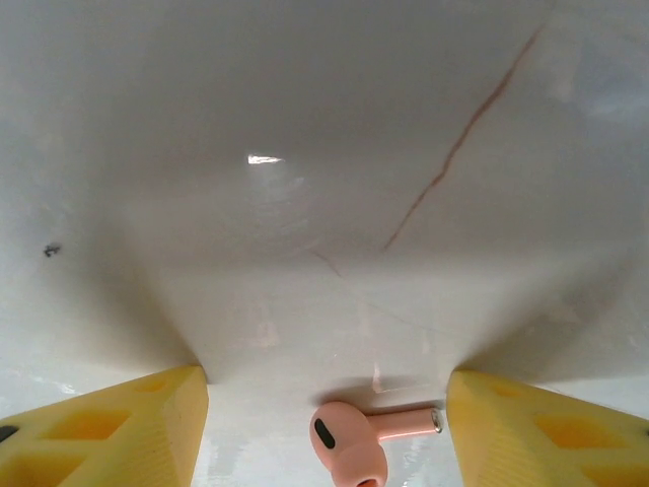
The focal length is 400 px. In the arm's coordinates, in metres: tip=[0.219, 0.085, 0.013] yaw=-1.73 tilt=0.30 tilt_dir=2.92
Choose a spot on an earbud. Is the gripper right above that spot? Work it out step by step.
Earbud: pixel (346, 435)
Going straight down, the gripper lands at: (328, 386)
Offset right in the image ~ 0.004 m
Offset up in the image ~ -0.001 m
Image right, in the arm's axes = (cos(yaw), sin(yaw)) = (cos(-1.73), sin(-1.73)) = (-0.159, -0.987)
Image up, in the arm's axes = (-sin(yaw), cos(yaw)) = (0.987, -0.159)
Move = offset right * image right + offset up * image up = 0.004 * (-0.159, -0.987) + (-0.001) * (0.987, -0.159) = (-0.002, -0.004) m
Target = tip + move = (0.219, 0.085) + (-0.002, -0.004) = (0.217, 0.081) m
Distance to move = sqrt((-0.002)**2 + (-0.004)**2) = 0.004 m
Lined up (within 0.02 m)? 0.004 < 0.02, so yes
